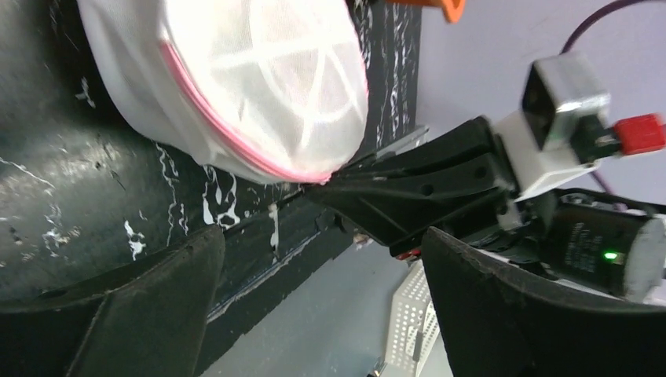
Does the bag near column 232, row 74 lie left or right of the jaws? left
How far in front of the end effector tip, along its axis, is the bag in cm? Just the number. 5.9
